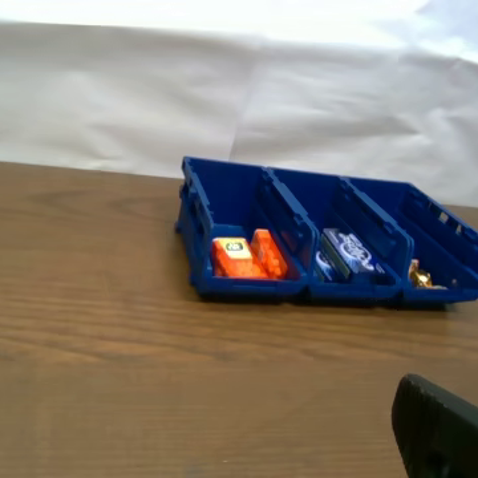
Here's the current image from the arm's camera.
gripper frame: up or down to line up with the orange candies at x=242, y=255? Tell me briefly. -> Shift down.
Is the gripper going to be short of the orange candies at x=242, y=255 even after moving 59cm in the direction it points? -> no
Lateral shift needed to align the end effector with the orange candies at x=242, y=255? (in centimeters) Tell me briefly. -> Roughly 4.4cm to the right for the orange candies at x=242, y=255.
